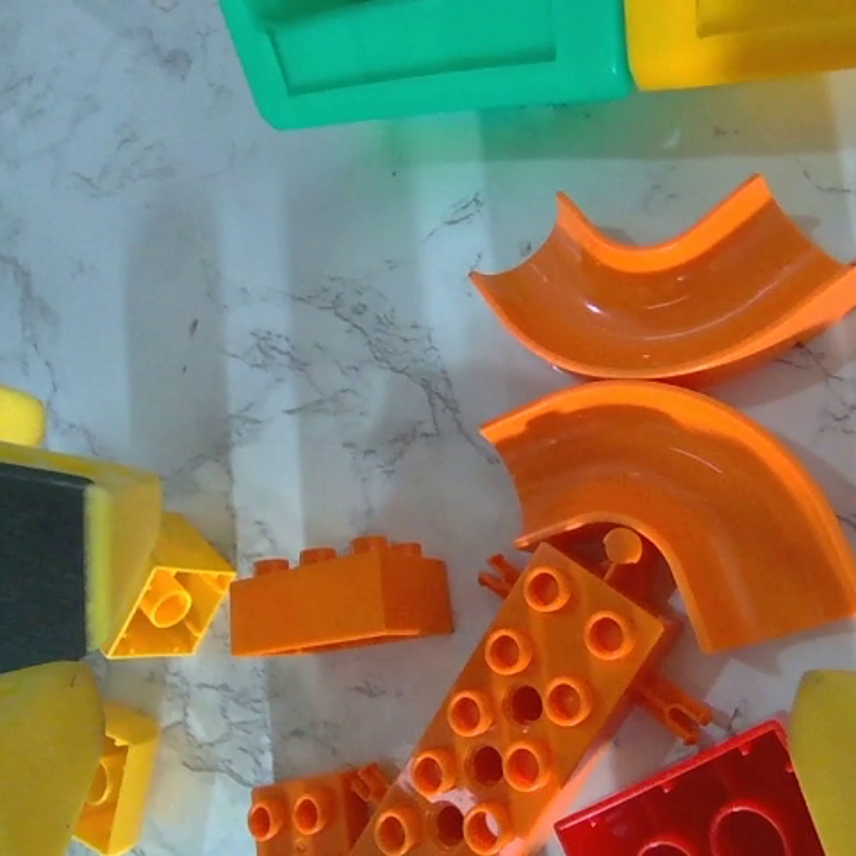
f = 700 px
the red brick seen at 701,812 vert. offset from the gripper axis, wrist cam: down 4.3 cm
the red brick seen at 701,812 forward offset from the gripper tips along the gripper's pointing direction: 1.7 cm
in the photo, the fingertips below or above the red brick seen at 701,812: above
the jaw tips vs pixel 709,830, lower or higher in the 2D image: higher
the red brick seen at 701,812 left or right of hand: right
